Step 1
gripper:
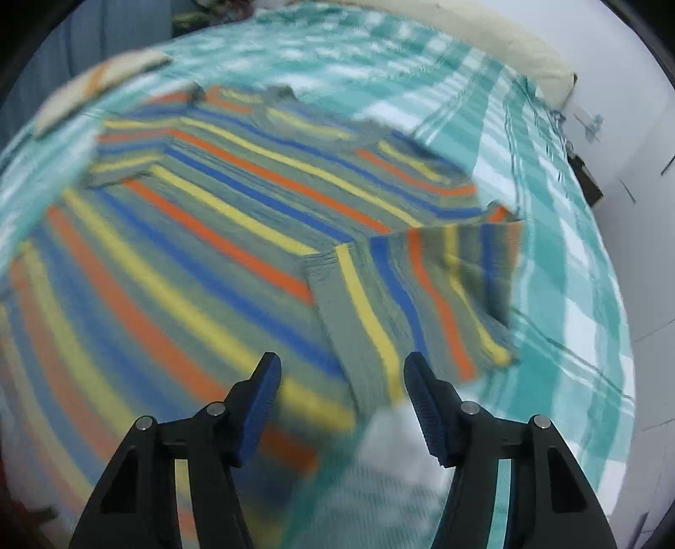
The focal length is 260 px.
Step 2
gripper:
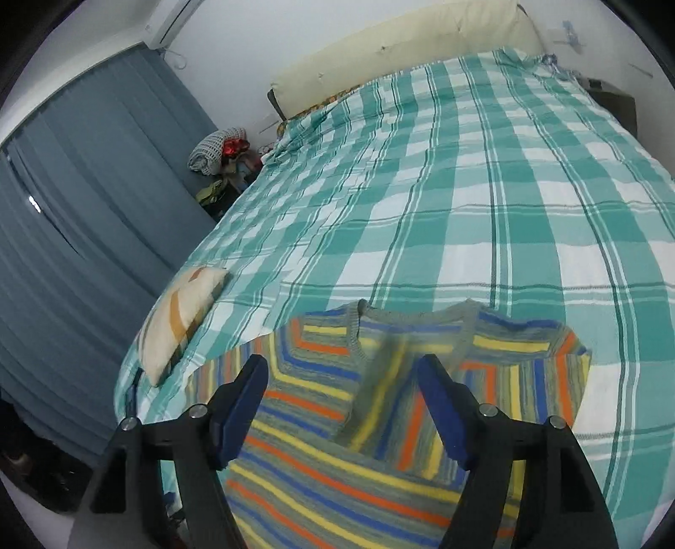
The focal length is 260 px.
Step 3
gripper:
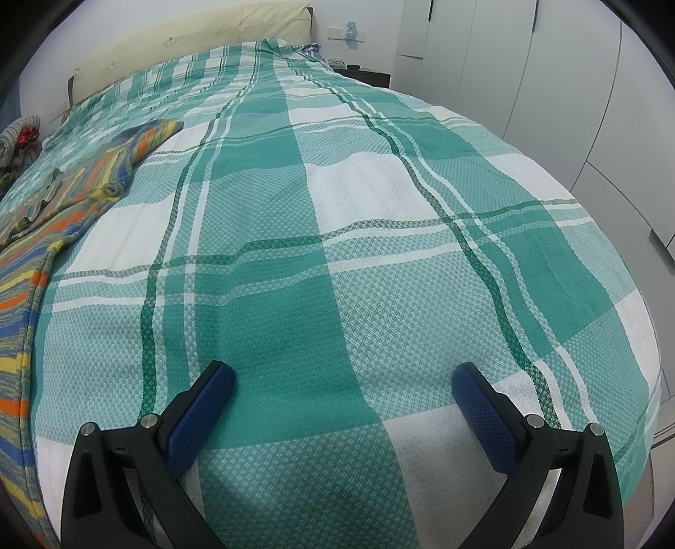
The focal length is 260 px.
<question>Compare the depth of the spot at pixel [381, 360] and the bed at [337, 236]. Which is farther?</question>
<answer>The farther one is the bed at [337, 236].</answer>
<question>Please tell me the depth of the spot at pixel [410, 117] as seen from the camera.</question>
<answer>Maybe 24.3 cm.</answer>
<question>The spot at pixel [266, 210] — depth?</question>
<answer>Around 12.9 cm.</answer>
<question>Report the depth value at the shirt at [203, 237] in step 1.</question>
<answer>It's about 15.8 cm away.</answer>
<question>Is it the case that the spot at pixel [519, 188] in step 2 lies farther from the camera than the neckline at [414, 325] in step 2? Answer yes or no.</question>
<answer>yes</answer>
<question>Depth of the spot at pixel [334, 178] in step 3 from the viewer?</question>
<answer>About 15.1 cm from the camera.</answer>
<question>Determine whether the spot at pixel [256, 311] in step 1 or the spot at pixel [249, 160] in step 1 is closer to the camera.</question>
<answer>The spot at pixel [256, 311] in step 1, I think.</answer>
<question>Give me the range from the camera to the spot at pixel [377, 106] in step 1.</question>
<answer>It's roughly 30.5 cm from the lens.</answer>
